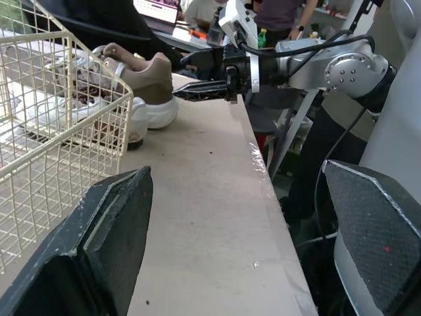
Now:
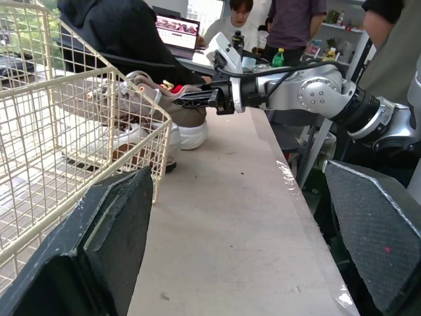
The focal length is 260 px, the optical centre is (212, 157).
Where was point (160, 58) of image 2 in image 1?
[136, 30]
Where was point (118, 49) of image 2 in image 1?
[87, 17]
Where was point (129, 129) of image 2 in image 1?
[92, 102]
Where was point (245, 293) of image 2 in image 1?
[200, 269]
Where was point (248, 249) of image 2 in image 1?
[208, 227]
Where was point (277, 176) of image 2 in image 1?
[246, 157]
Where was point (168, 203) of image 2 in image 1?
hidden
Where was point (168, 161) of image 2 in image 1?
[133, 138]
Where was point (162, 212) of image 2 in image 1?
hidden
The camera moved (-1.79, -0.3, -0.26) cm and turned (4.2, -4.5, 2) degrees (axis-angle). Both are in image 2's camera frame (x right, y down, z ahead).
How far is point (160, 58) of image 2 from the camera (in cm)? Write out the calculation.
Same point in image 1: (136, 30)
Lens distortion: small
Corrected for the turn = (136, 30) rotated by (-4.2, 4.5, -2) degrees = (156, 57)
Parallax in x = 156 - 160 = -4 px, too small to triangulate
Depth ≈ 81.8 cm
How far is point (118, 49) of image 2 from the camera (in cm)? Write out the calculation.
Same point in image 1: (87, 17)
Lens distortion: small
Corrected for the turn = (87, 17) rotated by (-4.2, 4.5, -2) degrees = (111, 49)
Parallax in x = 111 - 118 = -7 px, too small to triangulate
Depth ≈ 76.9 cm
